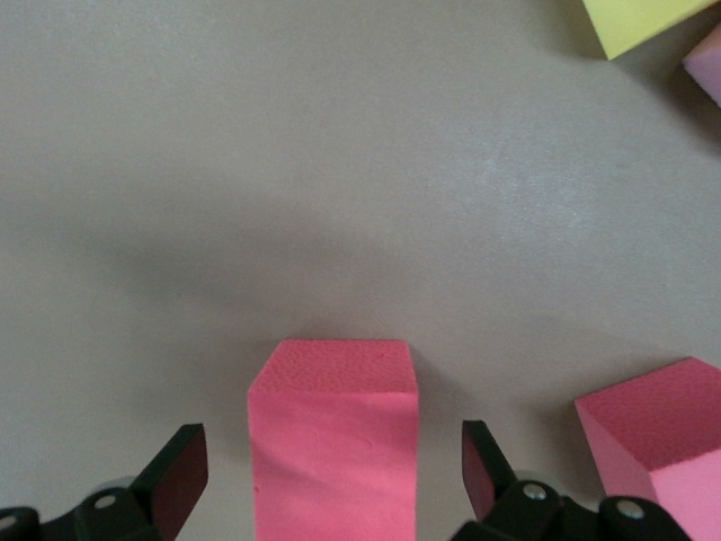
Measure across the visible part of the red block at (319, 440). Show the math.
Real span ≈ 5.7 cm
Edge pixels: (250, 440), (417, 440)
Apparent span = 417 − 250 = 167 px
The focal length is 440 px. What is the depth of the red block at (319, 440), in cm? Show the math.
Depth = focal length × real span / apparent span = 440 × 5.7 / 167 = 15.0 cm
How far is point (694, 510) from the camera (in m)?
0.15
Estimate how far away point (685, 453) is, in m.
0.15
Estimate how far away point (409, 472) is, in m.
0.15
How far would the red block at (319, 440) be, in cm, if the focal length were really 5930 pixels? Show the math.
Depth = focal length × real span / apparent span = 5930 × 5.7 / 167 = 202.4 cm
